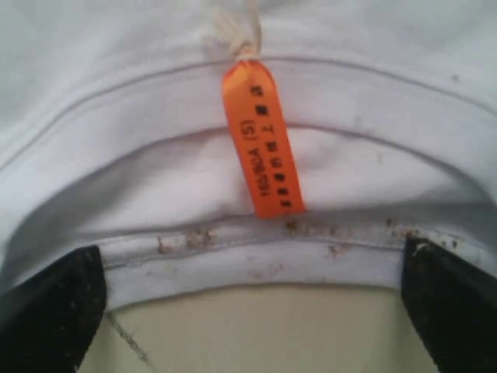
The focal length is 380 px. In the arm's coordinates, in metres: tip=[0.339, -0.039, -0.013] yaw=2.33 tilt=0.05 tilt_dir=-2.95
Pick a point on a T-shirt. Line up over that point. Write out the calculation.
T-shirt: at (119, 162)
Going straight down, the gripper lands at: (251, 262)
Gap right in the picture ≈ -0.039 m
Gap up in the picture ≈ 0.033 m
Picture right, in the arm's axes = (cos(yaw), sin(yaw)) = (cos(2.33), sin(2.33)) = (-0.688, 0.725)
Picture up, in the arm's axes = (-sin(yaw), cos(yaw)) = (-0.725, -0.688)
Move = gap right * picture right + gap up * picture up = -0.039 * (-0.688, 0.725) + 0.033 * (-0.725, -0.688) = (0.003, -0.051) m
Target = tip + move = (0.339, -0.039) + (0.003, -0.051) = (0.342, -0.090) m
Distance to move = sqrt(0.003^2 + (-0.051)^2) = 0.051 m
Lined up to begin with (within 0.02 m)? 0.051 >= 0.02, so no
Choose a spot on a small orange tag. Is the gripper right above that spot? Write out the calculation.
Small orange tag: at (258, 127)
Going straight down, the gripper lands at: (251, 262)
Gap right in the picture ≈ 0.001 m
Gap up in the picture ≈ 0.047 m
Picture right, in the arm's axes = (cos(yaw), sin(yaw)) = (cos(2.33), sin(2.33)) = (-0.688, 0.725)
Picture up, in the arm's axes = (-sin(yaw), cos(yaw)) = (-0.725, -0.688)
Move = gap right * picture right + gap up * picture up = 0.001 * (-0.688, 0.725) + 0.047 * (-0.725, -0.688) = (-0.035, -0.032) m
Target = tip + move = (0.339, -0.039) + (-0.035, -0.032) = (0.304, -0.071) m
Distance to move = sqrt((-0.035)^2 + (-0.032)^2) = 0.047 m
Lined up (within 0.02 m)? 0.047 >= 0.02, so no
